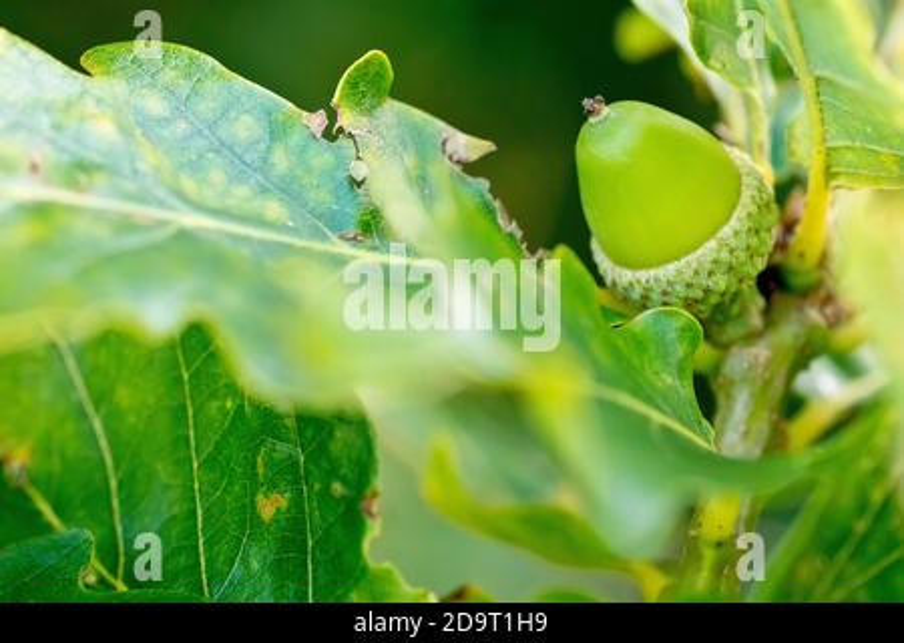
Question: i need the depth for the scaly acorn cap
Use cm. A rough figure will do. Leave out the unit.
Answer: 20

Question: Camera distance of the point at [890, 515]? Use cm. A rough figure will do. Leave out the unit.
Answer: 17

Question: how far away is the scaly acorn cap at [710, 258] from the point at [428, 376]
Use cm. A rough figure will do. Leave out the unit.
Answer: 6

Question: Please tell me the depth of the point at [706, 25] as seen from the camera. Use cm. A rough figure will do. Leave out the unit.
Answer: 19

